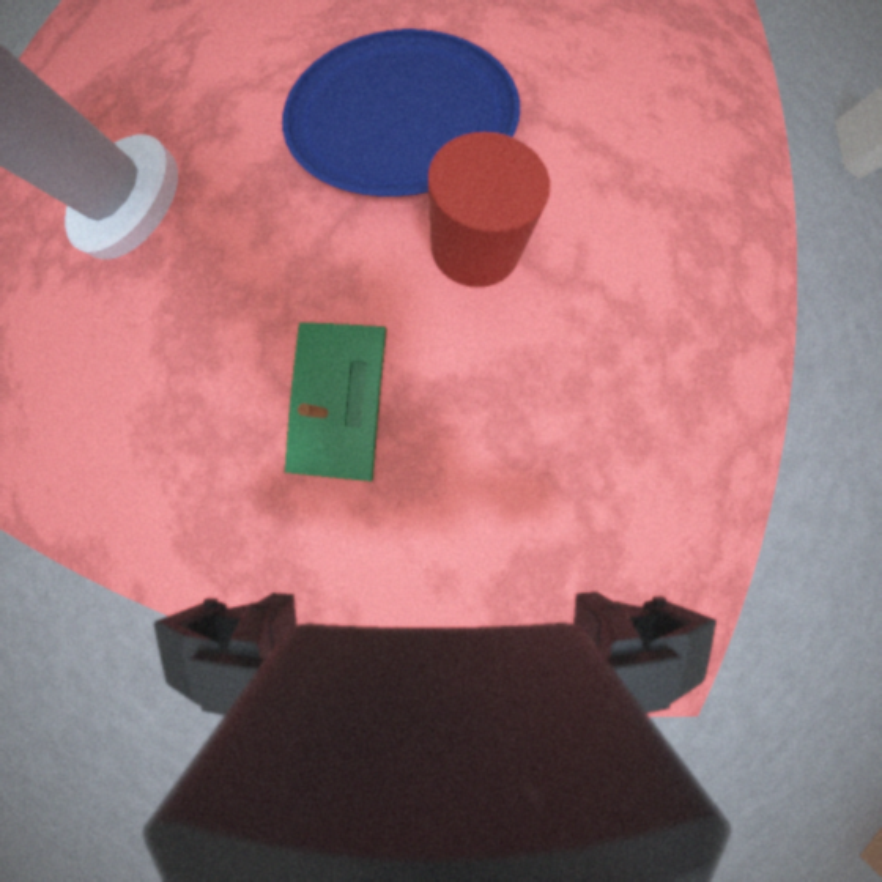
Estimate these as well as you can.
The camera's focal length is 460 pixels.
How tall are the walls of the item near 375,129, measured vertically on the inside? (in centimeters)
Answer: 1
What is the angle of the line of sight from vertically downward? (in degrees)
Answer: 1
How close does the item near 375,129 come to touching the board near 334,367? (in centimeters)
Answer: 7
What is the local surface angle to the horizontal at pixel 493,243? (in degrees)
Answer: 90
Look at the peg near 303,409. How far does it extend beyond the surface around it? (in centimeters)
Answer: 4
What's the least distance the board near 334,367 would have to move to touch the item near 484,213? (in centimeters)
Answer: 4
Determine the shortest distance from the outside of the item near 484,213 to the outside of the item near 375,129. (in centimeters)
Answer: 1
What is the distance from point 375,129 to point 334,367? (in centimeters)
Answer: 15
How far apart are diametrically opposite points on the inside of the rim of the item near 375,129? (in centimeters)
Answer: 14
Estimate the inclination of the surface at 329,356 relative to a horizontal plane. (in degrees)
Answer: 0
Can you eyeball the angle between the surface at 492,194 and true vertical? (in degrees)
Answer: 90
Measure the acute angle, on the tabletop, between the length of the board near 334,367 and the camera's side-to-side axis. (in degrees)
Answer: 85
